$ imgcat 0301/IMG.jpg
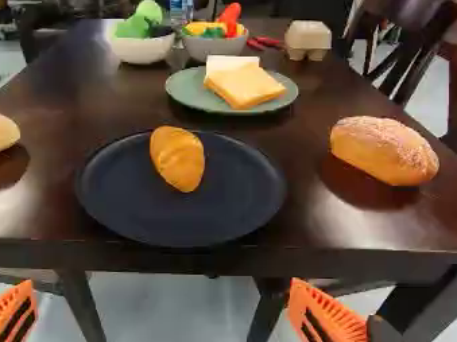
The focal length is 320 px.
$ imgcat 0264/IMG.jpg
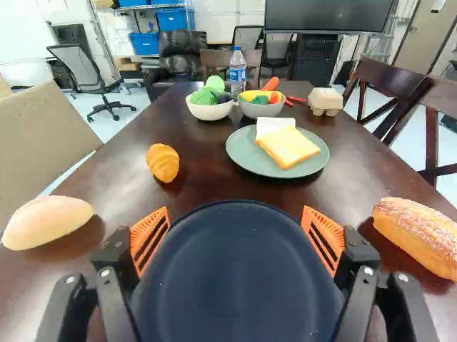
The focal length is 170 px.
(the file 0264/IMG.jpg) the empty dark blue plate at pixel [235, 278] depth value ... 22.1 cm
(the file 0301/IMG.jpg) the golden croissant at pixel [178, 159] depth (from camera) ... 38.9 cm
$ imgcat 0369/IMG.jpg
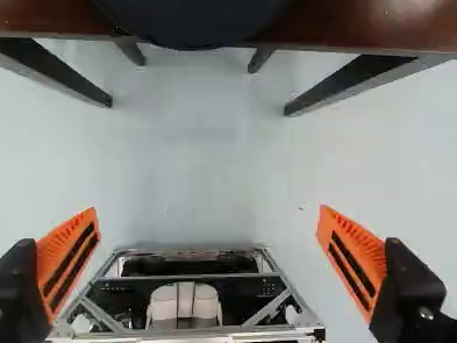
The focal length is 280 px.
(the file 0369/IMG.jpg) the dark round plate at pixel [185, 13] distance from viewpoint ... 30.0 cm
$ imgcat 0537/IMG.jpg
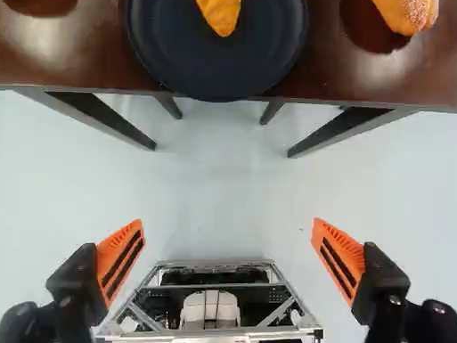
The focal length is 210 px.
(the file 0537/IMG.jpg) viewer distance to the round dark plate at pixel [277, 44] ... 32.5 cm
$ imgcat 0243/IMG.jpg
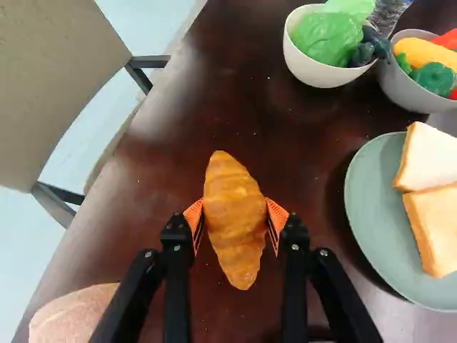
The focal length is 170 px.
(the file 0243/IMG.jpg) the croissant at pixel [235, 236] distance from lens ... 15.5 cm
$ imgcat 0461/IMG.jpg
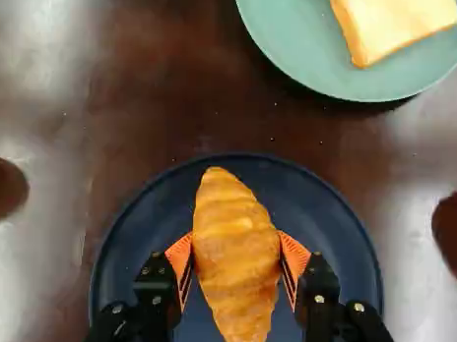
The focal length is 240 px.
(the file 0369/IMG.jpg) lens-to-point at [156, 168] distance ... 101.4 cm
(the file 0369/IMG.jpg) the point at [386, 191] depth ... 112.1 cm
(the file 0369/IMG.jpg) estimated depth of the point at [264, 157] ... 105.9 cm
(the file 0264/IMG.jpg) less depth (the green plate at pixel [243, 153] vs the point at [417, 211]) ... The point at [417, 211]
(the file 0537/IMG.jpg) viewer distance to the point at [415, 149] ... 107.1 cm
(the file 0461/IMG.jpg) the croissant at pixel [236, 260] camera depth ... 15.0 cm
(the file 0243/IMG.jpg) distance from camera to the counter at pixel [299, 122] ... 29.7 cm
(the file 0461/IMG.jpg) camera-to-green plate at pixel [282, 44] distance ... 25.5 cm
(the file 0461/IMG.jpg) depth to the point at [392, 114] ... 24.7 cm
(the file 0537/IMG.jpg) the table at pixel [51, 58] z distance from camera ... 31.3 cm
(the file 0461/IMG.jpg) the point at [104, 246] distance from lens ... 20.5 cm
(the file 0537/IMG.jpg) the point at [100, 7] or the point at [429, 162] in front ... The point at [100, 7]
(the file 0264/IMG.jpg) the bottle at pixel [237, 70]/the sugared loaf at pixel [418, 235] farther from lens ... The bottle
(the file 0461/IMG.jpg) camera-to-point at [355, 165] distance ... 23.6 cm
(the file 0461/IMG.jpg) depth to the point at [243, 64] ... 25.9 cm
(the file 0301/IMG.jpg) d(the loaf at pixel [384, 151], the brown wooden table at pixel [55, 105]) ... 53.7 cm
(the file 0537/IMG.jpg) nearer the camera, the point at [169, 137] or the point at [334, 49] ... The point at [334, 49]
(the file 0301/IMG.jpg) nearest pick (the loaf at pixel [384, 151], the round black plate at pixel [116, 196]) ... The round black plate
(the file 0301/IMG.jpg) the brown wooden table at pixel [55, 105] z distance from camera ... 58.4 cm
